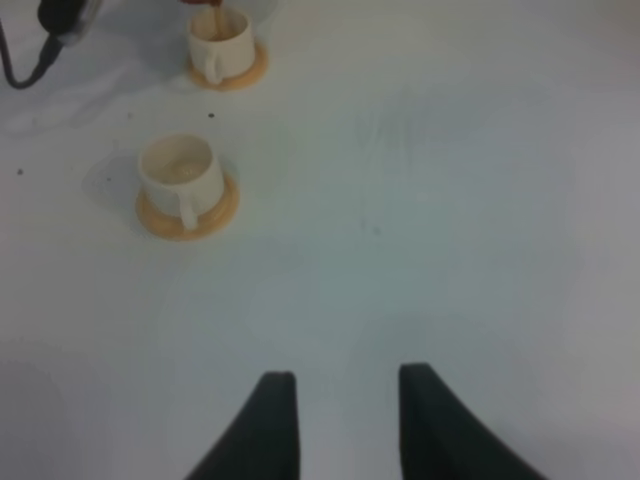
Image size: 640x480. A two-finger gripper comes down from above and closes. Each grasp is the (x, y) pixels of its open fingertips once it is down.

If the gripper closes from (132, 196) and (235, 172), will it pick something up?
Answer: Yes

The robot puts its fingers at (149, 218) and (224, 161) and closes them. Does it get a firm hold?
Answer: Yes

